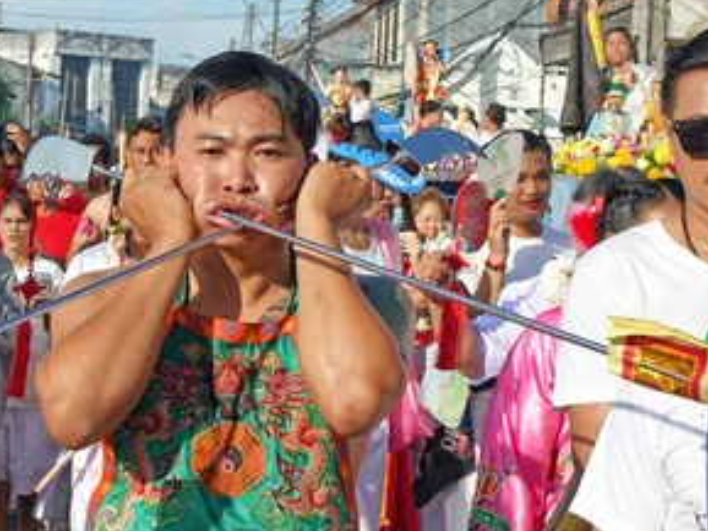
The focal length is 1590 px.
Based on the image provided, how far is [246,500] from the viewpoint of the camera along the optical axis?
2792 millimetres

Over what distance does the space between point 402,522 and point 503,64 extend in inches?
1210

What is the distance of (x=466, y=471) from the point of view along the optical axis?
20.9ft

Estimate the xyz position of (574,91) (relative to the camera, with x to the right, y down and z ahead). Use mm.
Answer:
(1986, -1568, 14599)

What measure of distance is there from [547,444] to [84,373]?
2.05 meters

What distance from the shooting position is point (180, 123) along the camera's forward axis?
2.98 m

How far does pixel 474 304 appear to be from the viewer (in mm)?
2336

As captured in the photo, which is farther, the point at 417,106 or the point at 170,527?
the point at 417,106

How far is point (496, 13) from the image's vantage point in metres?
41.5

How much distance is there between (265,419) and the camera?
2.86 metres

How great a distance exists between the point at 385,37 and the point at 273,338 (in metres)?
48.6

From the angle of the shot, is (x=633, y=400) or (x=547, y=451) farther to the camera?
(x=547, y=451)

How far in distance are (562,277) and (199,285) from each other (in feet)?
9.79

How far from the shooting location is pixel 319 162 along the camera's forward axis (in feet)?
9.79

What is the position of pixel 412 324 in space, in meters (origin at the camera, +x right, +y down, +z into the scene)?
(0.12, 0.12, 3.29)

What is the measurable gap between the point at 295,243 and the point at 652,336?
2.52 feet

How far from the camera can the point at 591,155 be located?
9244 mm

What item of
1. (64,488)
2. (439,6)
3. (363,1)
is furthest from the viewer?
(363,1)

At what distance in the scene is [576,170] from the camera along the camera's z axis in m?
9.42

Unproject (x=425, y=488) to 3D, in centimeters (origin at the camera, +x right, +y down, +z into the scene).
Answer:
(29, 92, 656)

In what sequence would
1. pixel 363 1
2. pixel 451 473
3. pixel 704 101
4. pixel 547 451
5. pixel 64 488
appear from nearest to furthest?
1. pixel 704 101
2. pixel 547 451
3. pixel 451 473
4. pixel 64 488
5. pixel 363 1

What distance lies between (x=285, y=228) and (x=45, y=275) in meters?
6.83
